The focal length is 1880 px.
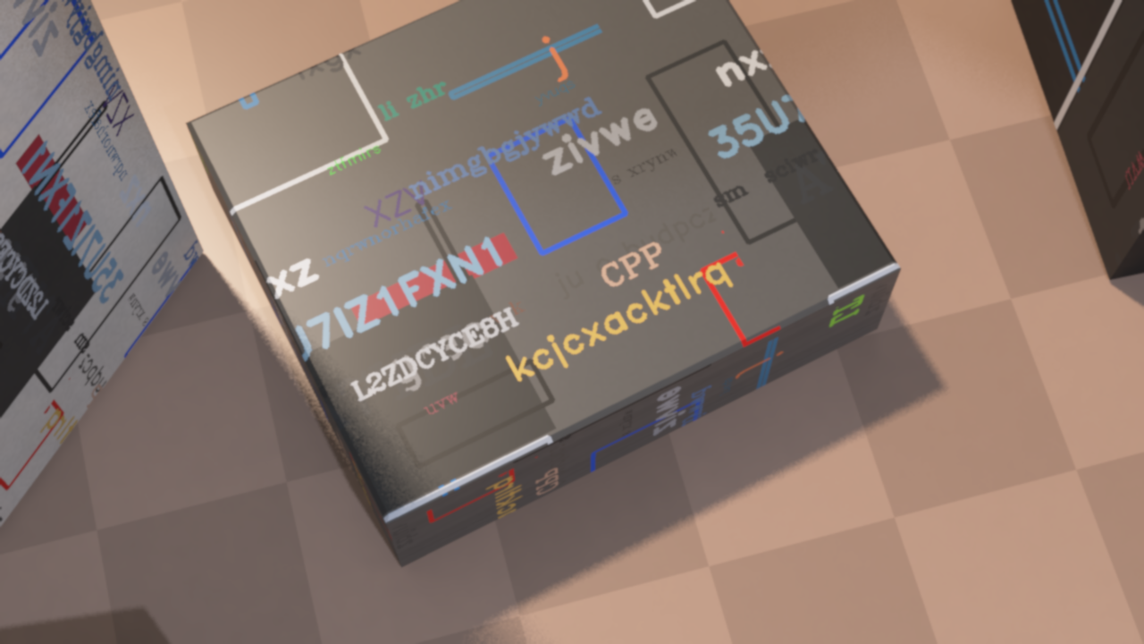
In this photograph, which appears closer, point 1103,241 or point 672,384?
point 672,384

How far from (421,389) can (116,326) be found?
53 millimetres

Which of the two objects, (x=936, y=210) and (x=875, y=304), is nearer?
(x=875, y=304)

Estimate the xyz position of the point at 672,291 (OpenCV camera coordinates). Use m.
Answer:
(0.015, -0.005, 0.277)

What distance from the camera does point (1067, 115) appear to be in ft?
1.012

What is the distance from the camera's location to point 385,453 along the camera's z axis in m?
0.268

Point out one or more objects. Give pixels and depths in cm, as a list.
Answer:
- box (538, 242): 28.0 cm

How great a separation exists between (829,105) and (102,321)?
0.125 metres

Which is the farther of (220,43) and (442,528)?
(220,43)

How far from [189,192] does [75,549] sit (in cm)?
6.2

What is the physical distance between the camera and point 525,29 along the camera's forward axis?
29.4 cm

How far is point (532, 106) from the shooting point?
28.9 centimetres

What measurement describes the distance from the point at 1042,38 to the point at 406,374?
123 millimetres

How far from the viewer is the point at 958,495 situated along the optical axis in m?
0.292

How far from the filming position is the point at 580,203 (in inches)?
11.13

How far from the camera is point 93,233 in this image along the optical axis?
0.881 ft

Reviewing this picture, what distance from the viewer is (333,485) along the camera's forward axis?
29.3 cm

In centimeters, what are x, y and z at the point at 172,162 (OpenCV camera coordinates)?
(-6.7, -2.7, 31.4)
